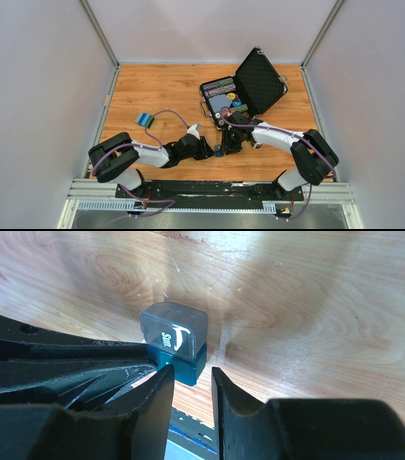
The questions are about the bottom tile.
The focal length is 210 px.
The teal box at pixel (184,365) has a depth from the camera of 14 cm.
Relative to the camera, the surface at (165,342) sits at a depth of 13 cm.
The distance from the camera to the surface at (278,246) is 9 cm.
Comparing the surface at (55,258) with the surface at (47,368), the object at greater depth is the surface at (55,258).
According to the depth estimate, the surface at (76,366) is 13 cm from the camera.
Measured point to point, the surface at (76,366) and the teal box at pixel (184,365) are 7 cm apart.
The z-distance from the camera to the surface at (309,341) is 11 cm.
